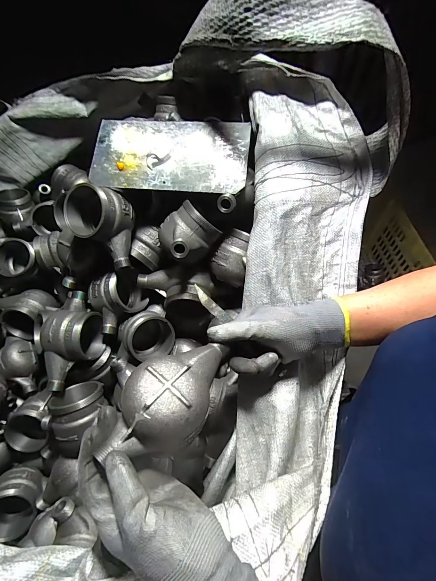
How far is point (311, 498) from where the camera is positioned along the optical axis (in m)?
0.323

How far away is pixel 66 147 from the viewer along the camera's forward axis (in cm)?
71.3

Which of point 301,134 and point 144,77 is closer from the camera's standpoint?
point 301,134

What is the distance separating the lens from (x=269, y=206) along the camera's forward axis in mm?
407

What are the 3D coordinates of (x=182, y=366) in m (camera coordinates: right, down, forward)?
(-0.034, 0.073, 0.283)

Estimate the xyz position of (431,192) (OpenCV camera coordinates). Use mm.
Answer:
(1071, -489, 1473)

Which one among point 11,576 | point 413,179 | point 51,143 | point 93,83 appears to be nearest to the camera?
point 11,576

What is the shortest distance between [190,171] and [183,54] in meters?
0.157

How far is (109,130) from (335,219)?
380 millimetres

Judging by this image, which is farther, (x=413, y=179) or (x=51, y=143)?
(x=413, y=179)

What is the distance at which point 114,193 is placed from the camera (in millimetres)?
446

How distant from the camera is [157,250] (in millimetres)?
510

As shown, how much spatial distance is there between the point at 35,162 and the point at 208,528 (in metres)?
0.825

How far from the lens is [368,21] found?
1.011 feet

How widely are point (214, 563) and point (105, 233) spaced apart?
0.405 m

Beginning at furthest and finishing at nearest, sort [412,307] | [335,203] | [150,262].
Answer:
[150,262]
[335,203]
[412,307]

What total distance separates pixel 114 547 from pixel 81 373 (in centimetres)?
32.7

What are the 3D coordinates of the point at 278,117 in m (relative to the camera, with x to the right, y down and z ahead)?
(0.093, -0.265, 0.449)

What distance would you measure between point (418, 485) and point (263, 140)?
0.433 meters

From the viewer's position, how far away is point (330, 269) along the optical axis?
1.352ft

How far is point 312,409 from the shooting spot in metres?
0.392

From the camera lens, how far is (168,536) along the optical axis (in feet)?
0.667

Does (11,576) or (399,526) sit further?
(11,576)
